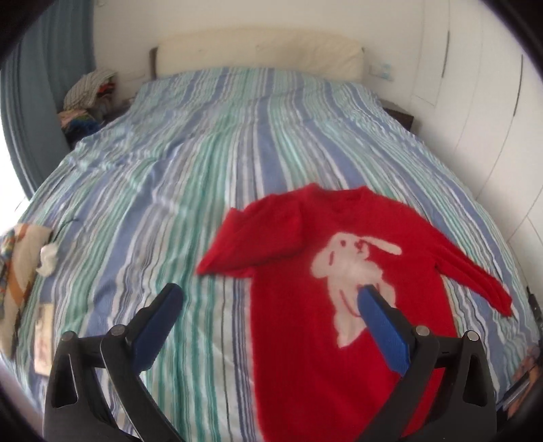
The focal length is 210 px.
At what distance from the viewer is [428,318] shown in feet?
0.808

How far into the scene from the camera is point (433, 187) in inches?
19.02

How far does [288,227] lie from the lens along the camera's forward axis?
355mm

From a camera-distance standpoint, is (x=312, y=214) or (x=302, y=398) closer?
(x=302, y=398)

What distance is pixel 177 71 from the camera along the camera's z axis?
1159 mm

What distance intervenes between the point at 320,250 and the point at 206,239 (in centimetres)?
19.8

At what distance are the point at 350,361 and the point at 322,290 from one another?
0.386 ft

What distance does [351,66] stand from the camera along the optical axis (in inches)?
45.25

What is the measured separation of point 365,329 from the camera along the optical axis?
25.0 cm

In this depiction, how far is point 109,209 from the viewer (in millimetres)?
407

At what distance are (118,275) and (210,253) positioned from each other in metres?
0.180

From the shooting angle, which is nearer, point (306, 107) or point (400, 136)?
point (400, 136)

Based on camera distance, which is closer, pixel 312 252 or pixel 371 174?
pixel 312 252

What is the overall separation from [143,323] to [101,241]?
0.406 meters

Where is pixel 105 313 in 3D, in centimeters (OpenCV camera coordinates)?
(-26.4, 14.3, 24.2)

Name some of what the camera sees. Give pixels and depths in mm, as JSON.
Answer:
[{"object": "striped bed cover", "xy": [169, 169], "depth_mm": 512}]

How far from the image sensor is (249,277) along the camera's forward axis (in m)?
0.308

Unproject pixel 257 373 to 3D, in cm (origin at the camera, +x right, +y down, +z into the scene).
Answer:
(-1.3, 17.9, 20.9)
